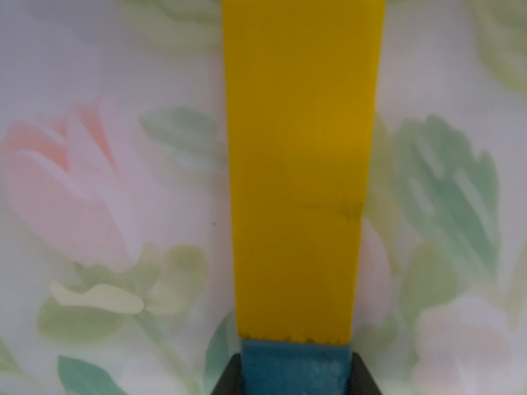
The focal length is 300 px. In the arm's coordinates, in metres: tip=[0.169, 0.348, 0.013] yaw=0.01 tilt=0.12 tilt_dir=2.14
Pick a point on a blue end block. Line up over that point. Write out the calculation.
Blue end block: pixel (293, 381)
Spot straight below the gripper: (298, 357)
Error right in the picture ≈ 0.000 m
Error up in the picture ≈ 0.007 m (measured in the arm's xy plane; from this camera angle, the point appears below the landing spot)
Picture right, in the arm's axes = (cos(yaw), sin(yaw)) = (cos(0.01), sin(0.01)) = (1.000, 0.010)
Picture up, in the arm's axes = (-sin(yaw), cos(yaw)) = (-0.010, 1.000)
Move = error right × picture right + error up × picture up = 0.000 × (1.000, 0.010) + 0.007 × (-0.010, 1.000) = (0.000, 0.007) m
Target = tip + move = (0.169, 0.348) + (0.000, 0.007) = (0.169, 0.355) m
Distance to move = √(0.000² + 0.007²) = 0.007 m
Lined up already (within 0.02 m)? 0.007 < 0.02, so yes
